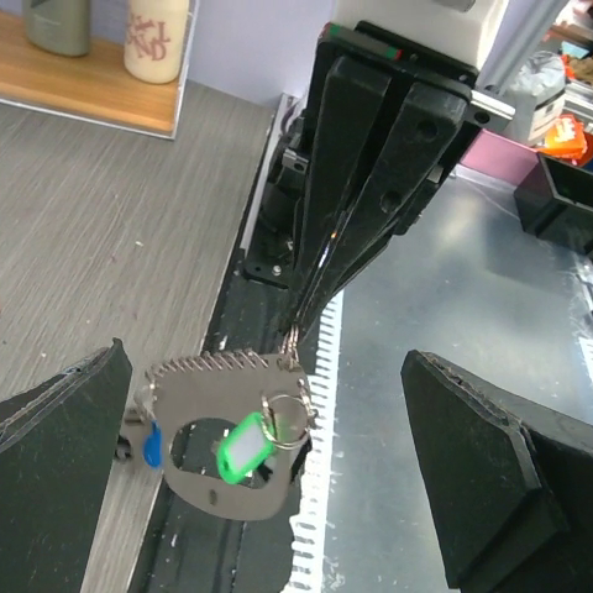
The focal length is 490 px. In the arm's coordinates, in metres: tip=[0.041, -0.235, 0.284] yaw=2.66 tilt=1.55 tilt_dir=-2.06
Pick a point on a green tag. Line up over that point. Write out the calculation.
Green tag: pixel (246, 447)
Spot straight below the gripper: (167, 548)
Gap right in the image ≈ 0.015 m
Gap up in the image ≈ 0.007 m
Image right, in the arm's axes = (cos(yaw), sin(yaw)) = (cos(2.66), sin(2.66)) = (-0.886, 0.463)
Image up, in the arm's axes = (-sin(yaw), cos(yaw)) = (-0.463, -0.886)
Move = gap right × image right + gap up × image up = 0.015 × (-0.886, 0.463) + 0.007 × (-0.463, -0.886) = (-0.017, 0.001) m
Target = tip + move = (0.041, -0.235) + (-0.017, 0.001) = (0.024, -0.234) m
Length of the move = √((-0.017)² + 0.001²) = 0.017 m
Lined up to begin with (within 0.02 m)? 0.017 < 0.02, so yes
